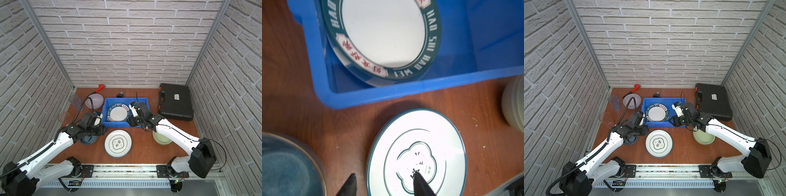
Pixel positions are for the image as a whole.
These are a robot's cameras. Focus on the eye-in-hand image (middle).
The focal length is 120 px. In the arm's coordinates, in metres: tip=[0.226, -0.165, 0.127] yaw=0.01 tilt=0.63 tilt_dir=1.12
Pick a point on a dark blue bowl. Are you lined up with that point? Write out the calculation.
Dark blue bowl: pixel (263, 174)
Where the gripper would land if lowered vertically: (363, 147)
Error right in the image ≈ -0.132 m
Error up in the image ≈ -0.023 m
Image right, in the arm's axes = (cos(yaw), sin(yaw)) = (cos(0.01), sin(0.01)) = (1.000, 0.010)
Image up, in the arm's axes = (-sin(yaw), cos(yaw)) = (-0.010, 1.000)
Move = error right * image right + error up * image up = -0.132 * (1.000, 0.010) + (-0.023) * (-0.010, 1.000) = (-0.132, -0.024) m
New position = tip + move = (0.226, -0.165) + (-0.132, -0.024) = (0.094, -0.189) m
Length of the move = sqrt((-0.132)^2 + (-0.024)^2) = 0.134 m
Lined up (within 0.02 m)? 0.134 >= 0.02, so no
